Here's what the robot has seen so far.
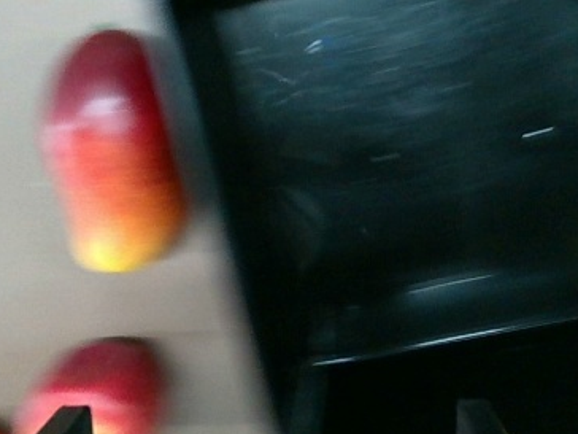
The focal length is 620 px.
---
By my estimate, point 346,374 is 355 millimeters from the camera.
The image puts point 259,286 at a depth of 282 millimeters.
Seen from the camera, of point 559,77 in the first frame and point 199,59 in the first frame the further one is point 559,77 in the first frame.
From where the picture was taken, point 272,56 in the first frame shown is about 315 millimeters away.
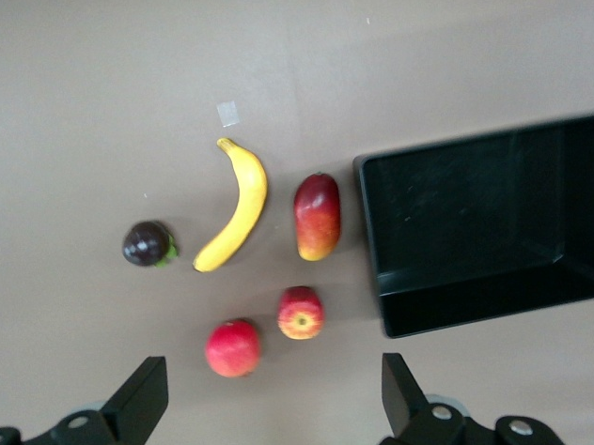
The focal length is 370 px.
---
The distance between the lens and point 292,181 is 514 millimeters.
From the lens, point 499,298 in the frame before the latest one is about 348 millimeters away.
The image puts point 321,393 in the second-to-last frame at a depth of 344 millimeters.
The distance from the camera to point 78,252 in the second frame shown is 527 millimeters.
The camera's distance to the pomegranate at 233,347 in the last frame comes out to 509 millimeters.
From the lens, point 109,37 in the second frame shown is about 458 millimeters away.
